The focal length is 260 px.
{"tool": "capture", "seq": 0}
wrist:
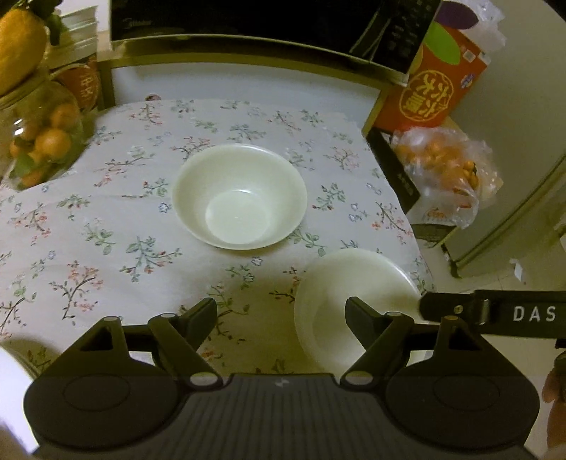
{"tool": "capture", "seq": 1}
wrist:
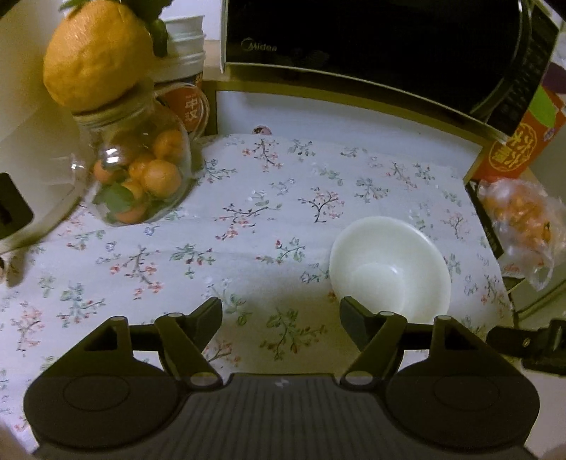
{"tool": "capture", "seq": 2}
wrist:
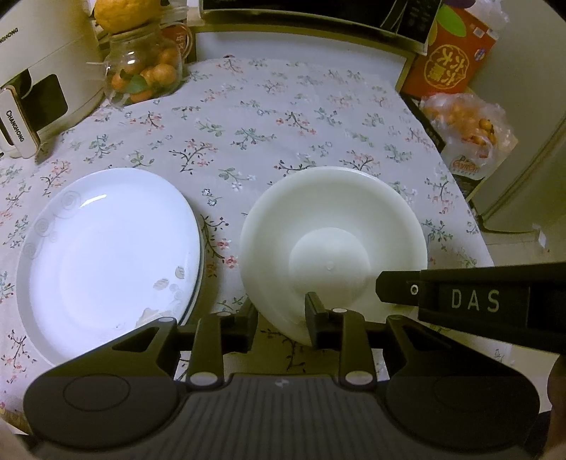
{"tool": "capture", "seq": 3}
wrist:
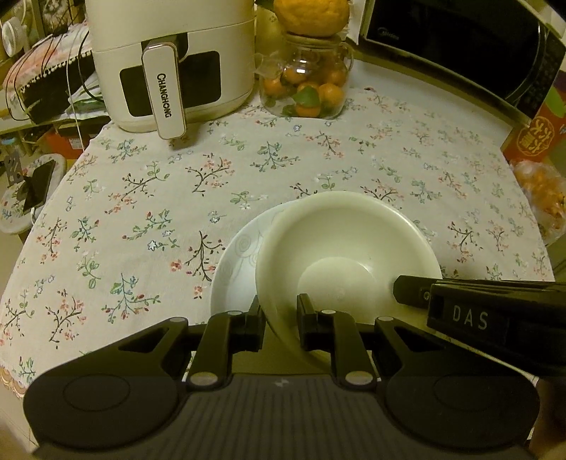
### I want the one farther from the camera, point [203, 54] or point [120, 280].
point [203, 54]

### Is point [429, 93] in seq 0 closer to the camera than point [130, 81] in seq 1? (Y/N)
N

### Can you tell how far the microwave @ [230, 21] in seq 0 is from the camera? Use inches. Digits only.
9.2

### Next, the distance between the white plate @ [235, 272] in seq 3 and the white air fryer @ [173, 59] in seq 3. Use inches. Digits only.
8.2

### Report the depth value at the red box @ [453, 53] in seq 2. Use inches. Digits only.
18.5

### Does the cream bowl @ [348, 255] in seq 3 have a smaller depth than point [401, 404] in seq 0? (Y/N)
N

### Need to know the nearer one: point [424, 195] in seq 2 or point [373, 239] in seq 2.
point [373, 239] in seq 2

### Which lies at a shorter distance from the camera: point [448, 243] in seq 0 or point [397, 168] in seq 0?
point [397, 168] in seq 0

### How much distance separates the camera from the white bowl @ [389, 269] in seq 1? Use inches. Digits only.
9.6

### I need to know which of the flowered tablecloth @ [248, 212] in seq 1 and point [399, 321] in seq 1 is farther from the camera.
flowered tablecloth @ [248, 212] in seq 1

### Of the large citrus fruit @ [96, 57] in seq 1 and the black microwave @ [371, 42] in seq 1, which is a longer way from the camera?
black microwave

